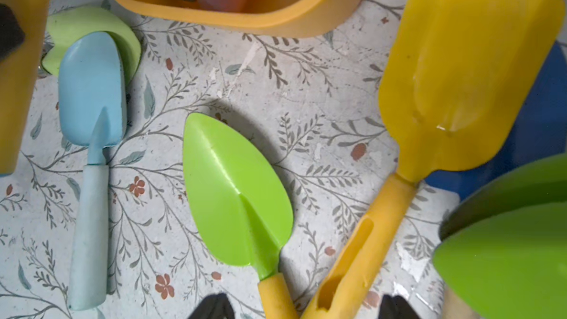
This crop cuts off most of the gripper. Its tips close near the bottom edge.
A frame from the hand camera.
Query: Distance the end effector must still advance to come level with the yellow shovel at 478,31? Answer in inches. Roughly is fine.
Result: 4 inches
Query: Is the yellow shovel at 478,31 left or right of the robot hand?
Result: right
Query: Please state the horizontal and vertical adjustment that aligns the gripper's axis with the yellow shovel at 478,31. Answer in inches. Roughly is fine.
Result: right: 3 inches, up: 2 inches
